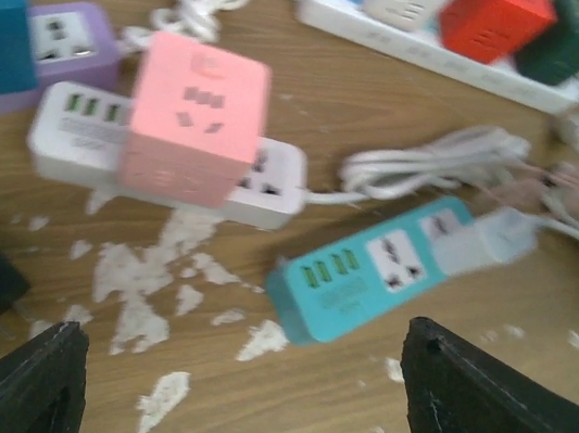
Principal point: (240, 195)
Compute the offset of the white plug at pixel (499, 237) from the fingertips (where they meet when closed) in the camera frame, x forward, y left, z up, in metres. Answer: (0.154, -0.152, 0.010)
